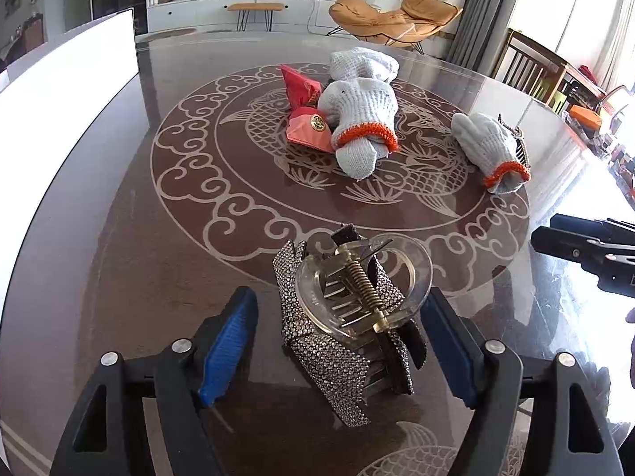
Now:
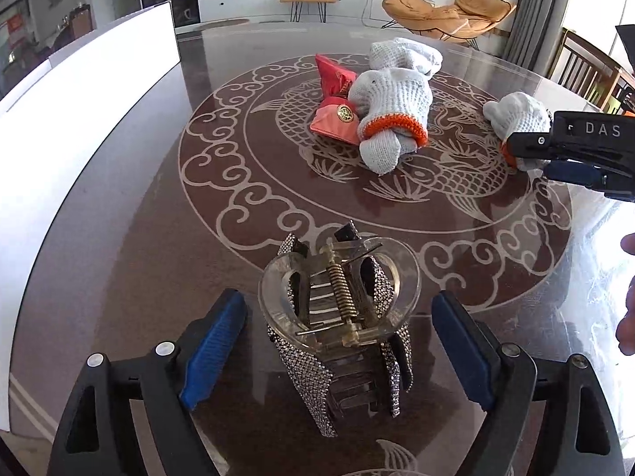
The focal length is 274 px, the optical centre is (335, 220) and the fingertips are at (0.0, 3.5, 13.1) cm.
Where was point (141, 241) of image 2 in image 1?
[122, 259]
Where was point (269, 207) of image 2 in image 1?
[254, 217]
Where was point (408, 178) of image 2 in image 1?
[379, 181]
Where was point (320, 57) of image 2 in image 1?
[285, 67]
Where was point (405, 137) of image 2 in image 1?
[378, 144]
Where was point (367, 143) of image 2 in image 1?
[343, 151]
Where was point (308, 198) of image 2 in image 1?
[291, 206]
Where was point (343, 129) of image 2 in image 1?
[317, 138]
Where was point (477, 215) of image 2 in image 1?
[445, 212]
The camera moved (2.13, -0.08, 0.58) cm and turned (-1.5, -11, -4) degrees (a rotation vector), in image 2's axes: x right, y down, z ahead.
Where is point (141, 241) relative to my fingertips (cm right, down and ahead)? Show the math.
Same point in image 1: (122, 259)
Lens distortion: significant, but it mostly cancels in the depth
With the camera's turn undone = (122, 259) rotated by (1.5, 11, 4) degrees = (195, 236)
Parallax in x = 195 − 141 = 54 px
Pixels from centre = 195 − 335 = -140 px
Depth = (focal length × move right − pixels from centre × move ahead) ÷ parallax = (274 × 2.13 − (-140) × 0.58) ÷ 54 = (583.62 − (-81.2)) ÷ 54 = 664.82 ÷ 54 = 12.3 cm
Right of the camera ≈ -10.7 cm
Down from the camera ≈ 1.2 cm
Offset = (right, down, depth) − fingertips = (-10.7, 1.2, 12.3) − (0.0, 3.5, 13.1) = (-10.7, -2.3, -0.8) cm
Would closing now pinch that exact spot? no
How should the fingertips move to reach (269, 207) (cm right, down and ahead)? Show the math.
Same point in image 1: (254, 217)
Lens distortion: small
With the camera's turn undone = (254, 217) rotated by (1.5, 11, 4) degrees = (309, 206)
Parallax in x = 309 − 269 = 40 px
Pixels from centre = 309 − 335 = -26 px
Depth = (focal length × move right − pixels from centre × move ahead) ÷ parallax = (274 × 2.13 − (-26) × 0.58) ÷ 40 = (583.62 − (-15.08)) ÷ 40 = 598.7 ÷ 40 = 15.0 cm
Right of the camera = (x − centre x) × depth ÷ focal length = (269 − 335) × 15.0 ÷ 274 = -3.6 cm
Down from the camera = (y − centre y) × depth ÷ focal length = (207 − 220) × 15.0 ÷ 274 = -0.7 cm
Offset = (right, down, depth) − fingertips = (-3.6, -0.7, 15.0) − (0.0, 3.5, 13.1) = (-3.6, -4.2, 1.9) cm
Would closing now pinch that exact spot? no
